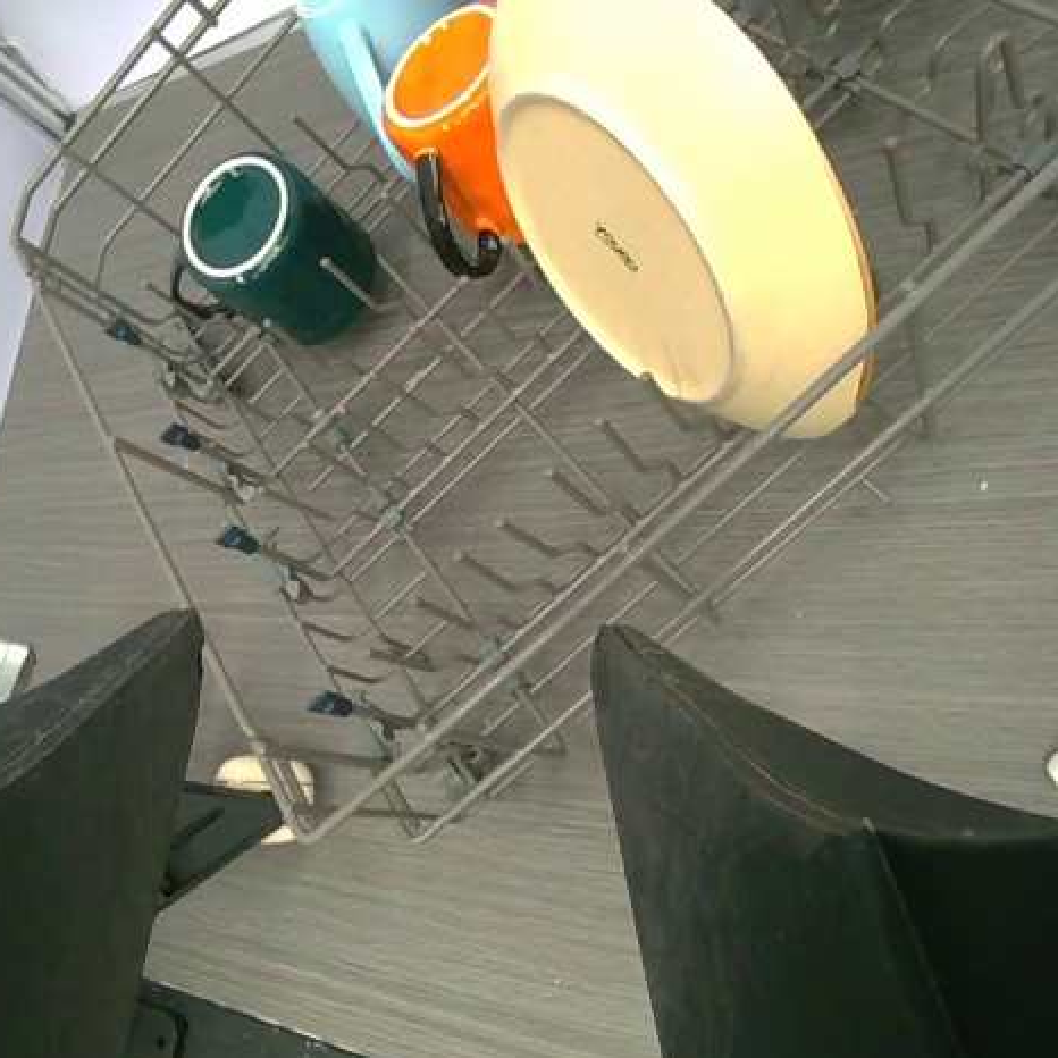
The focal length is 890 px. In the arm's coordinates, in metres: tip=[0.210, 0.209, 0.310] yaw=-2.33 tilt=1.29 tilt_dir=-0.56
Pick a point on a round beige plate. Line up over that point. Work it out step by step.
Round beige plate: at (682, 210)
Where the gripper would land: (776, 787)
Gap right in the image ≈ 0.032 m (measured parallel to the ground, though from here the point appears left of the landing spot)
Gap up in the image ≈ 0.153 m
Image right, in the arm's axes = (cos(yaw), sin(yaw)) = (cos(-2.33), sin(-2.33)) = (-0.688, -0.725)
Image up, in the arm's axes = (-sin(yaw), cos(yaw)) = (0.725, -0.688)
Move = gap right × image right + gap up × image up = 0.032 × (-0.688, -0.725) + 0.153 × (0.725, -0.688) = (0.089, -0.128) m
Target = tip + move = (0.210, 0.209) + (0.089, -0.128) = (0.299, 0.081) m
Distance to move = √(0.089² + (-0.128)²) = 0.156 m
Lined up before moving (within 0.02 m)? 0.156 ≥ 0.02, so no
